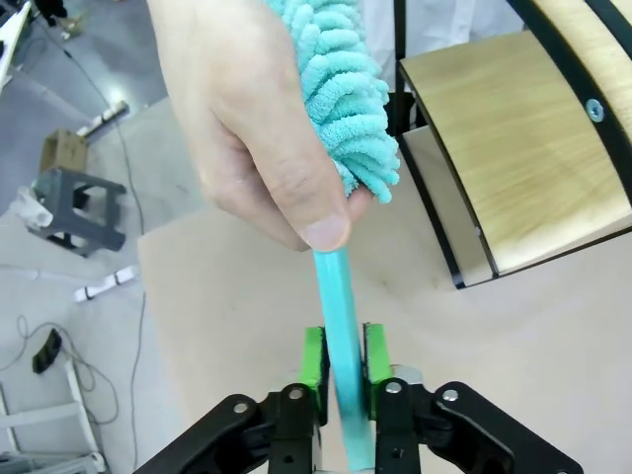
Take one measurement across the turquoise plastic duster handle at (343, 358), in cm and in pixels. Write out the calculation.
Physical span ≈ 1.1 cm
Opposite edges: (330, 361), (360, 356)
Span in the image = √((360 − 330)² + (361 − 356)²) = 30 px
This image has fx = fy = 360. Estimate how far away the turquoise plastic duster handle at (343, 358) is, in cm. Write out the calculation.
Depth = focal length × physical span / span in the image = 360 × 1.1 / 30 = 13.2 cm
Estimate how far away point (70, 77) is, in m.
1.82
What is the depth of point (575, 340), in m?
0.35
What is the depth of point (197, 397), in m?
0.43
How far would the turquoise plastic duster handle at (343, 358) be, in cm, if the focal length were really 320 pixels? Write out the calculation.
Depth = focal length × physical span / span in the image = 320 × 1.1 / 30 = 11.7 cm
